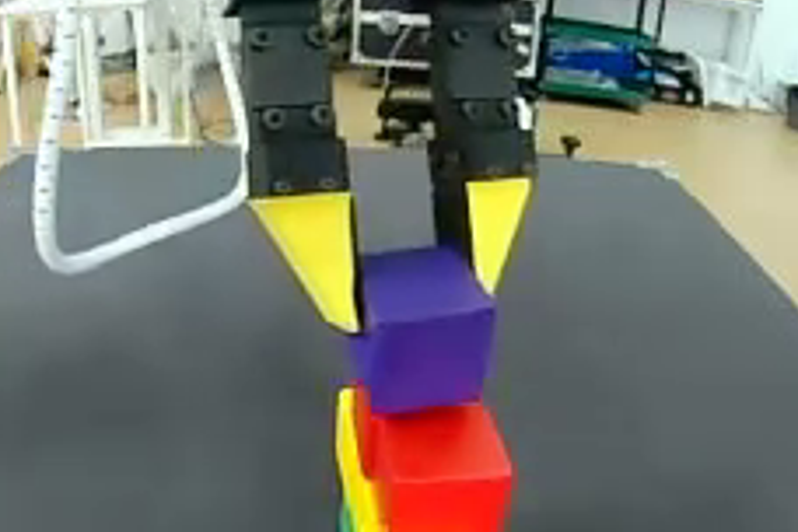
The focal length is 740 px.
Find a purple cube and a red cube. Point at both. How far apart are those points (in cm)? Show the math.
Purple cube: pixel (432, 316), depth ~ 17.5 cm
Red cube: pixel (439, 467), depth ~ 18.1 cm
Offset in the image plane ~ 3.7 cm
Depth offset = 18.1 - 17.5 = 0.6 cm
Total distance = sqrt(offset in the image plane**2 + depth offset**2) = sqrt(3.7**2 + 0.6**2) = 3.7 cm
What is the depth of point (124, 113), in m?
2.99
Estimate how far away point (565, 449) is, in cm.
36.4
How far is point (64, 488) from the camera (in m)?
0.32
